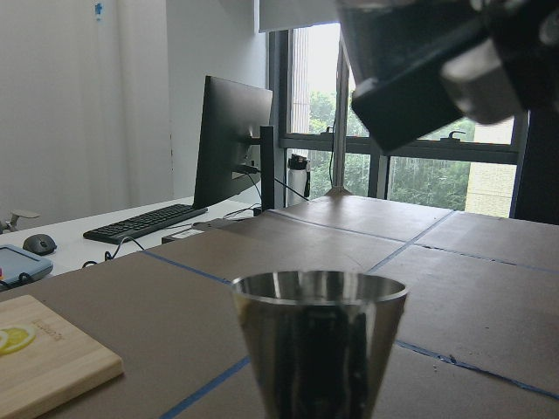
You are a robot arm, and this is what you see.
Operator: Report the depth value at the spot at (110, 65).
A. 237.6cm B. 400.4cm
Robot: A
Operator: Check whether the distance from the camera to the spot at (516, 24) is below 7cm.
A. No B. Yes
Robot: A
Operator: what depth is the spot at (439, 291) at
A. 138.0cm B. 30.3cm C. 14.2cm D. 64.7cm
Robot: D
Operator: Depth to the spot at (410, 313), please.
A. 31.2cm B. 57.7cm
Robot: B
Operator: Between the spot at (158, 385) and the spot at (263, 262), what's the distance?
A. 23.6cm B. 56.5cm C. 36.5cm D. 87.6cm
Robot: C
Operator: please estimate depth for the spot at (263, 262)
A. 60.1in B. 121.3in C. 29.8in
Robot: C
